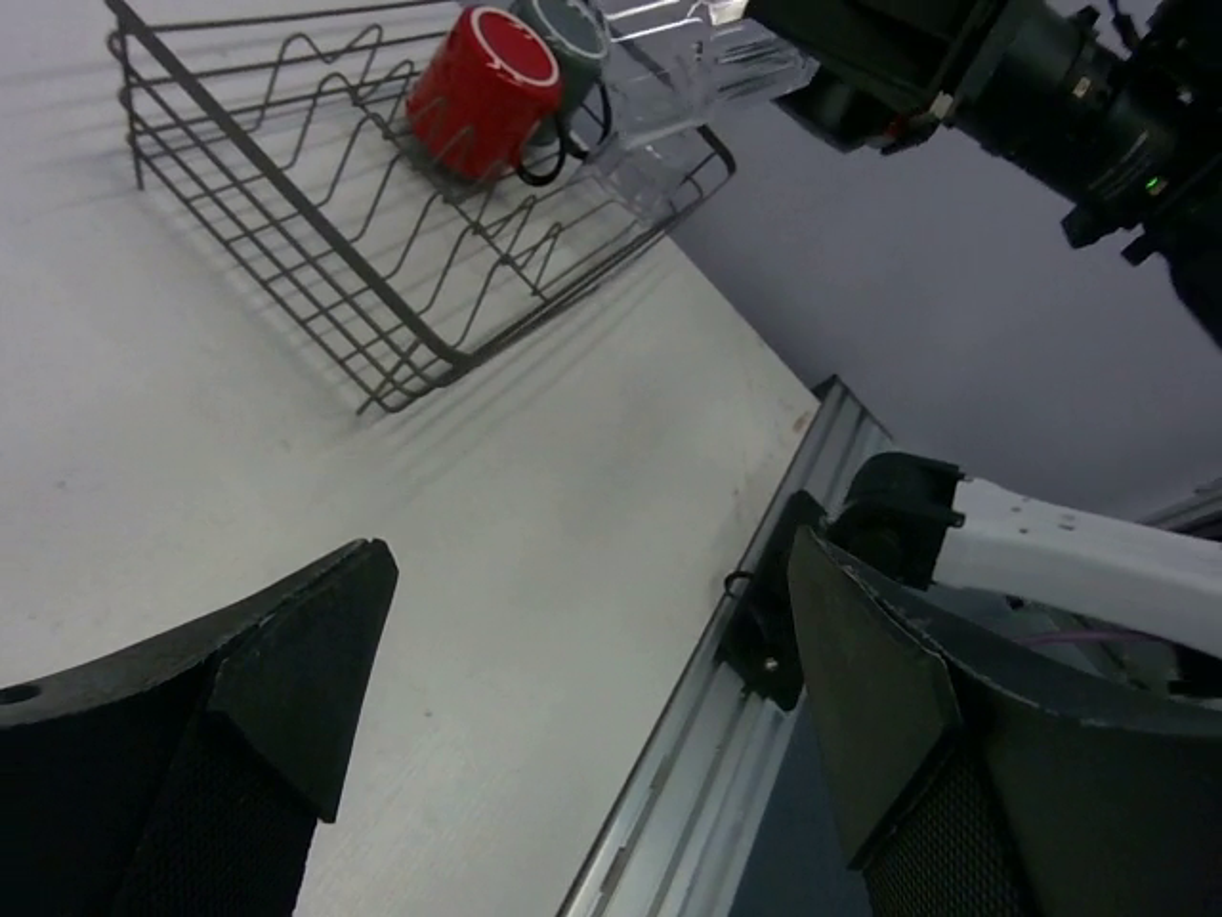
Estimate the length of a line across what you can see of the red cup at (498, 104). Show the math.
Physical span ≈ 8.3 cm
Endpoints: (432, 60), (536, 129)
Apparent span = √((536 − 432)² + (129 − 60)²) = 125 px
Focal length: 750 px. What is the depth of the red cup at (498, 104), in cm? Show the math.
Depth = focal length × physical span ÷ apparent span = 750 × 8.3 ÷ 125 = 49.8 cm
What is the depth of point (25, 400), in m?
0.333
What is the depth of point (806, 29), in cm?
29.4
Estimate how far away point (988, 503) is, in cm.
48.0
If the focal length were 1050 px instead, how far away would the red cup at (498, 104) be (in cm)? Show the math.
Depth = focal length × physical span ÷ apparent span = 1050 × 8.3 ÷ 125 = 69.7 cm
